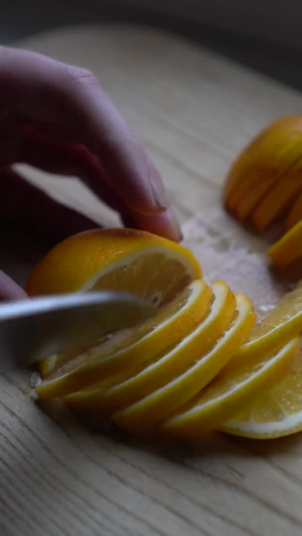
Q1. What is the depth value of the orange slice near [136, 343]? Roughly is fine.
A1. 31 centimeters

